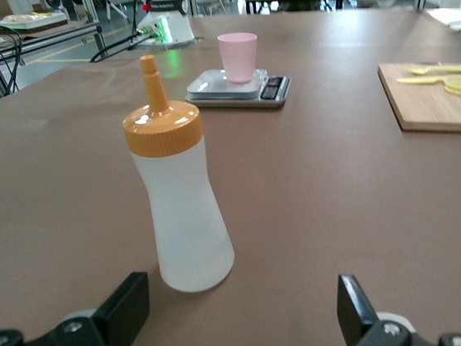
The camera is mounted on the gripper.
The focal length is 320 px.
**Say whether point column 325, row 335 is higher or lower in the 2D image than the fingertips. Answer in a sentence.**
In the 2D image, point column 325, row 335 appears lower than the fingertips.

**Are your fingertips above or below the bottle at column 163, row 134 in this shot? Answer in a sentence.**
The fingertips appear below the bottle at column 163, row 134 in the shot.

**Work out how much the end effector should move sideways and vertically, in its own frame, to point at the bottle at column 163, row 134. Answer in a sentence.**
To line the gripper up with the bottle at column 163, row 134 in its own frame, it should move 50 millimeters to the left and 73 millimeters up.

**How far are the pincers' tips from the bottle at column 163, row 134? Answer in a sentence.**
Right now, the bottle at column 163, row 134 is 95 millimeters from the gripper tips.

